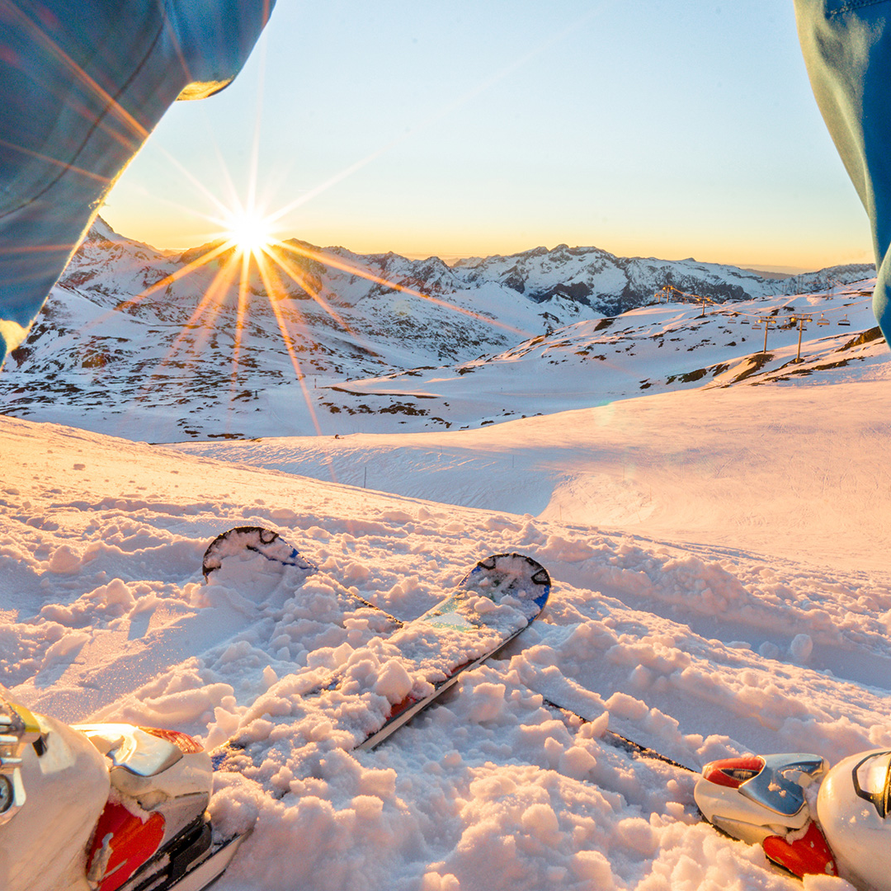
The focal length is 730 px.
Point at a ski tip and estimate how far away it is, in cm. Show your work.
Position in the image: (248, 544)
Endpoints: (200, 555), (298, 550)
Apparent size = sqrt((298 - 200)^2 + (555 - 550)^2) = 98 px
Real size ≈ 10.4 cm
Distance = focal length * real size / apparent size = 730 * 10.4 / 98 = 77.5 cm
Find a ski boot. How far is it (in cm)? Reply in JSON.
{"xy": [882, 818], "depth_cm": 45.9}
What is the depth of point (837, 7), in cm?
34.0
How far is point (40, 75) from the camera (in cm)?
29.0
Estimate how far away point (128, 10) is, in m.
0.297
